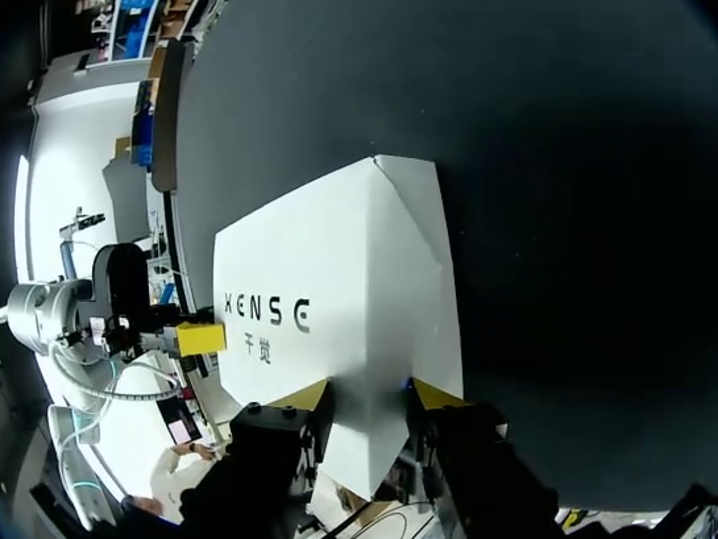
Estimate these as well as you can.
**nearer the camera? the spot at pixel (370,156) or the spot at pixel (152,166)**
the spot at pixel (370,156)

**The spot at pixel (488,160) is less than 6 in from camera, true?**
yes

**What's the distance from my viewpoint to the spot at pixel (386,451)?**
3.8 in

